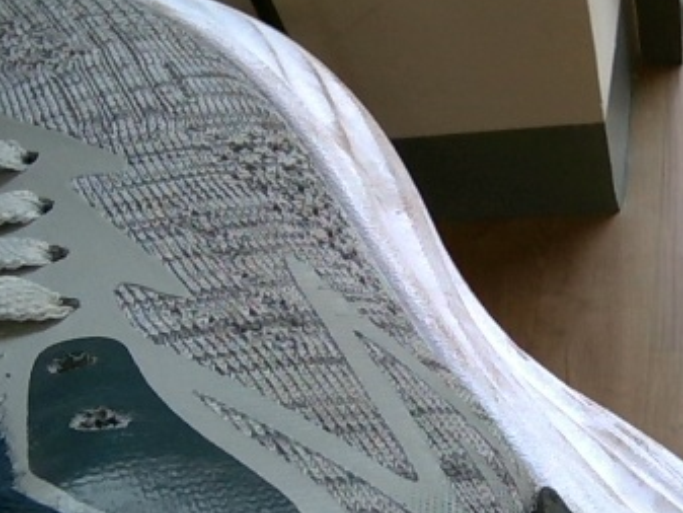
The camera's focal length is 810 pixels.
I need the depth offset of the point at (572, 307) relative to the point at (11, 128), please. 23.3 inches
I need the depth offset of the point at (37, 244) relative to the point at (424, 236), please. -1.8 inches
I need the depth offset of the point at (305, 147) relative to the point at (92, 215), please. 0.8 inches
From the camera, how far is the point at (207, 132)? 5.3 inches
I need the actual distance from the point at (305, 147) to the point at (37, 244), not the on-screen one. 1.8 inches
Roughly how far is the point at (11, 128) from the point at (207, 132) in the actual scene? 1.3 inches
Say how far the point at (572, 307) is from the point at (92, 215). 26.3 inches
